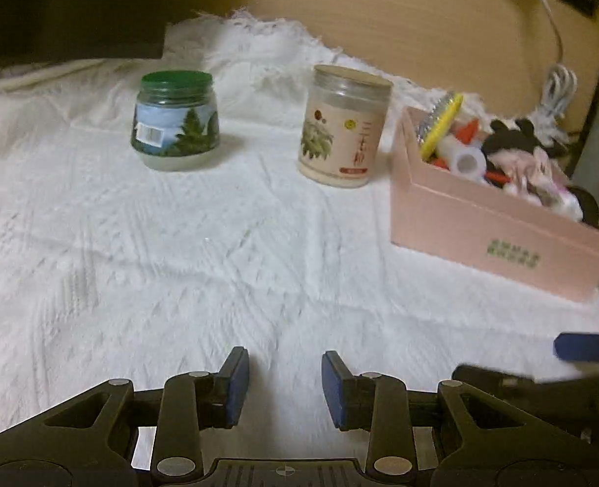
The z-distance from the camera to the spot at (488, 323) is 0.21 metres.
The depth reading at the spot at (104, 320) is 0.17 metres.
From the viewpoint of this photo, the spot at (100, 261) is 0.20 metres away.
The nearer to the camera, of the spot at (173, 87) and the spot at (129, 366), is the spot at (129, 366).
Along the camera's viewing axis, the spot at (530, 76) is 0.40 metres out.
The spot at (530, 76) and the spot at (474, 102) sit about 0.10 metres from each other.
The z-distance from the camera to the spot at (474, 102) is 0.42 metres.
